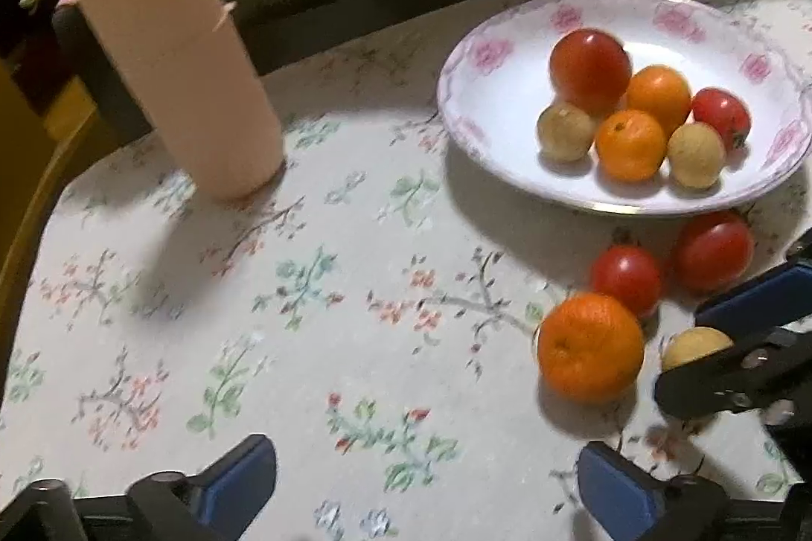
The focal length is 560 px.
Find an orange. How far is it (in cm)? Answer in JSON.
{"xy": [589, 343], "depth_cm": 17.1}
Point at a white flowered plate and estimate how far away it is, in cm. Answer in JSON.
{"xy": [495, 84], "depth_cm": 27.2}
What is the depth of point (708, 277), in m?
0.188
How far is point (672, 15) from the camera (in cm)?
26.3
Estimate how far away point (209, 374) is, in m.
0.226
